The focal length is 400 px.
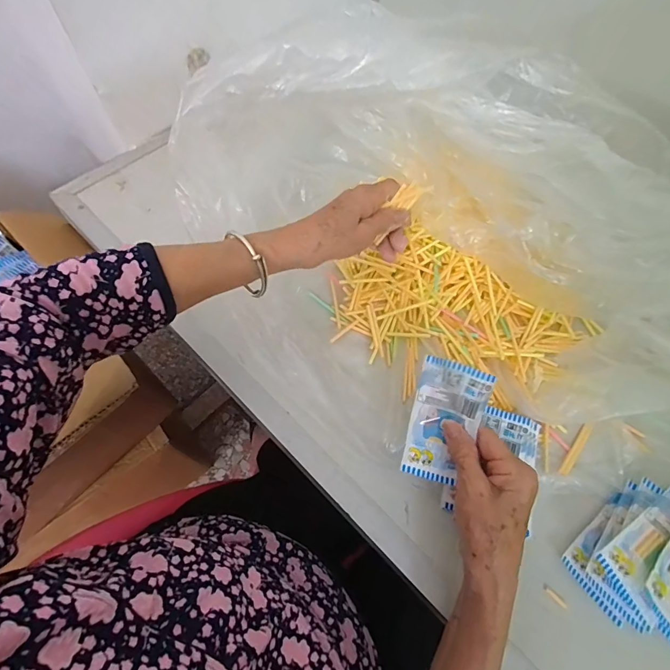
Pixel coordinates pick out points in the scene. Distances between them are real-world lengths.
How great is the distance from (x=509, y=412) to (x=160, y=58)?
0.66 m

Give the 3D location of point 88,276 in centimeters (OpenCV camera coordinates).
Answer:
(-17.6, -4.1, 29.1)

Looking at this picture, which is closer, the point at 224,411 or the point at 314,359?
the point at 314,359

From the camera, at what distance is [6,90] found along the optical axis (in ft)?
2.19

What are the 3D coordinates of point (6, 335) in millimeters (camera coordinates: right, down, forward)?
(-202, 1, 248)

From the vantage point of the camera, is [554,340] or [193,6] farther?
[193,6]

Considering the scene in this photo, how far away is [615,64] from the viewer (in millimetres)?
517

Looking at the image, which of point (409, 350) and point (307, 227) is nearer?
point (307, 227)

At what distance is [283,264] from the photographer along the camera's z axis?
0.35 metres

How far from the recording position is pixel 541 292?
43.9 cm

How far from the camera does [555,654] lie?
0.40 metres

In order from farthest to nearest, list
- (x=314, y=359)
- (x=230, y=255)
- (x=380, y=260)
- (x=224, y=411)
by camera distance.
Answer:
1. (x=224, y=411)
2. (x=380, y=260)
3. (x=314, y=359)
4. (x=230, y=255)

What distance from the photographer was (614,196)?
13.88 inches

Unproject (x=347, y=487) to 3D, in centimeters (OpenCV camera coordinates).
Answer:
(1.1, 14.4, 37.6)

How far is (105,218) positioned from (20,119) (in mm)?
362

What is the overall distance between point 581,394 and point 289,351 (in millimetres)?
285

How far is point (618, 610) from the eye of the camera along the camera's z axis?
0.32 m

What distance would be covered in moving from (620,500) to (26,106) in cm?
99.3

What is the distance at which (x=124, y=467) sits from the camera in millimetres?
636

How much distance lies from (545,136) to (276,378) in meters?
0.32

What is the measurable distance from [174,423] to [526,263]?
789 millimetres

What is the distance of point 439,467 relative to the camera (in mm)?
334

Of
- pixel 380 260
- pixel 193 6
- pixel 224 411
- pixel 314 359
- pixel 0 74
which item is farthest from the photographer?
pixel 224 411
